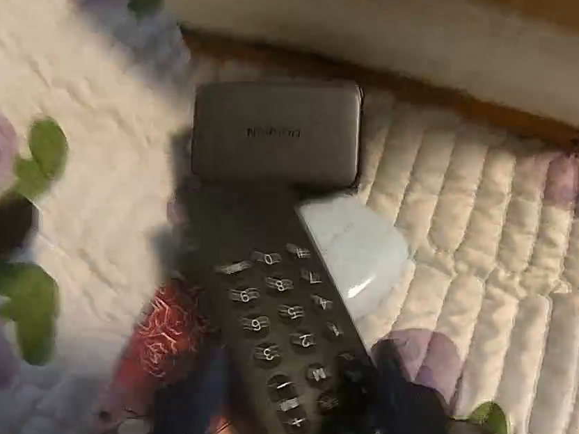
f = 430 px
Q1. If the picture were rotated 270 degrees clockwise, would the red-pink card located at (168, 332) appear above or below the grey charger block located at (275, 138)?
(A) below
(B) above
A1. A

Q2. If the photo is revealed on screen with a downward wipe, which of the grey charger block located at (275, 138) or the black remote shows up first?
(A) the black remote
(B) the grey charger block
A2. B

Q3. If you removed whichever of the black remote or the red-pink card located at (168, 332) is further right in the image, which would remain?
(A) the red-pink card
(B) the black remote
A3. A

